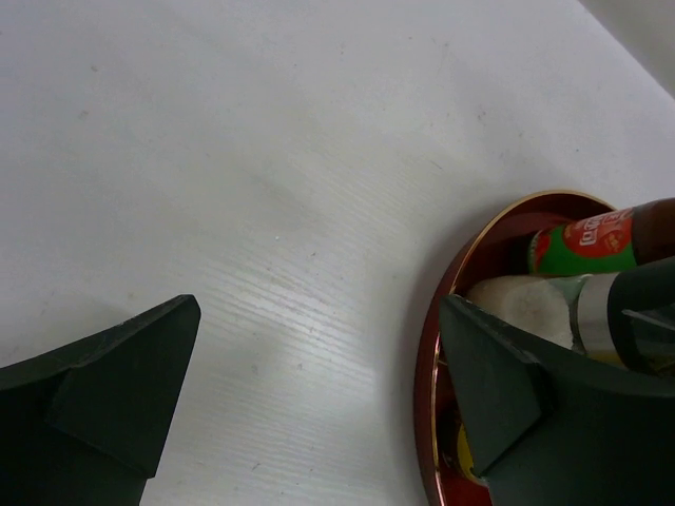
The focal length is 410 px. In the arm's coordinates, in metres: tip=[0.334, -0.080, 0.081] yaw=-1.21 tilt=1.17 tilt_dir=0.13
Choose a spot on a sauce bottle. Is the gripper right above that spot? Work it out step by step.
Sauce bottle: pixel (615, 241)
Going straight down, the gripper lands at: (257, 319)
Error right in the image ≈ 0.176 m
Error up in the image ≈ 0.042 m
Image right, in the arm's axes = (cos(yaw), sin(yaw)) = (cos(-1.21), sin(-1.21)) = (0.353, -0.936)
Image up, in the arm's axes = (-sin(yaw), cos(yaw)) = (0.936, 0.353)
Move = error right · image right + error up · image up = 0.176 · (0.353, -0.936) + 0.042 · (0.936, 0.353) = (0.101, -0.150) m
Target = tip + move = (0.334, -0.080) + (0.101, -0.150) = (0.435, -0.230) m
Distance to move = √(0.101² + (-0.150)²) = 0.181 m
Lined up (within 0.02 m)? 0.181 ≥ 0.02, so no
